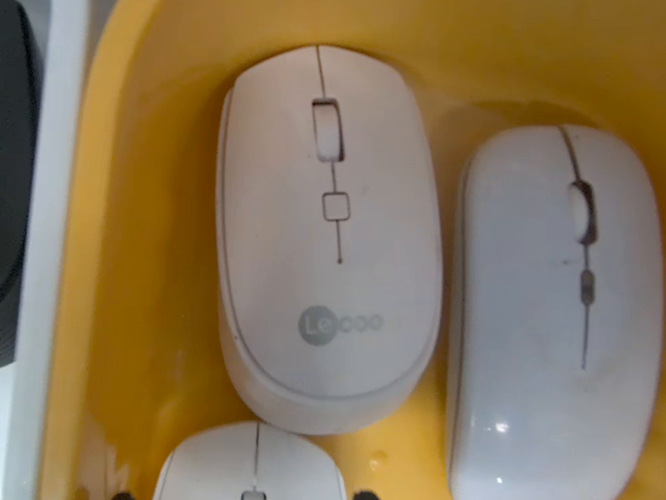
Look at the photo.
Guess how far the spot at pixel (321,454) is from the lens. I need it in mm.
121 mm
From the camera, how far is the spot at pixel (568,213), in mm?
132 mm
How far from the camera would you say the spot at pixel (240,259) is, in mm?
109 mm
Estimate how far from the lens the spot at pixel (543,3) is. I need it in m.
0.111 m
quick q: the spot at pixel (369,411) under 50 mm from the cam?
no
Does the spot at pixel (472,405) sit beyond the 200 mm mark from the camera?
no
